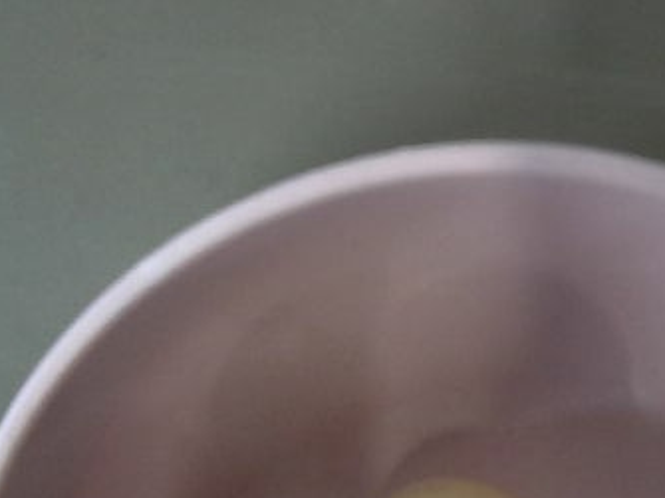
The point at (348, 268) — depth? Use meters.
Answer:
0.136
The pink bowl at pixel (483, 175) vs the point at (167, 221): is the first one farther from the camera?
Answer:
No.
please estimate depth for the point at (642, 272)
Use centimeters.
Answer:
12.8
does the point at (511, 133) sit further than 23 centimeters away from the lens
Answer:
No.
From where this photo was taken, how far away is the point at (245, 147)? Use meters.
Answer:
0.163
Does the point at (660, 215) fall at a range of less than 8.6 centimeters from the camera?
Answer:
No.
